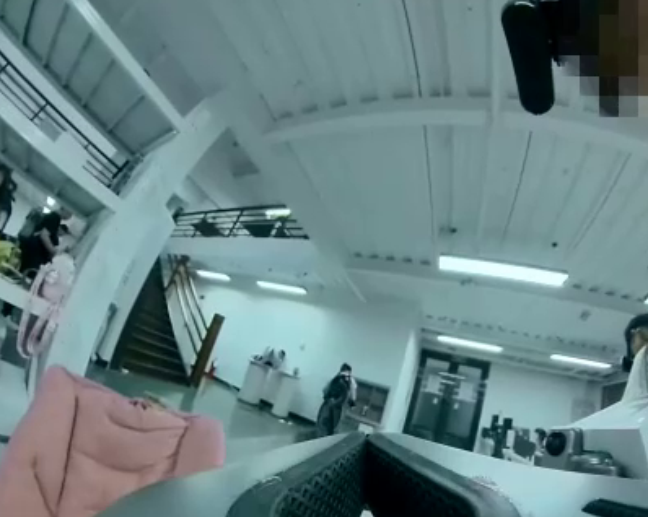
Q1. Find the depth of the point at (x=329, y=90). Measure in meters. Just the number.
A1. 1.65

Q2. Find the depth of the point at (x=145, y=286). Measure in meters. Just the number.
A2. 3.13

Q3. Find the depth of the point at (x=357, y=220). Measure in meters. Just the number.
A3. 2.77

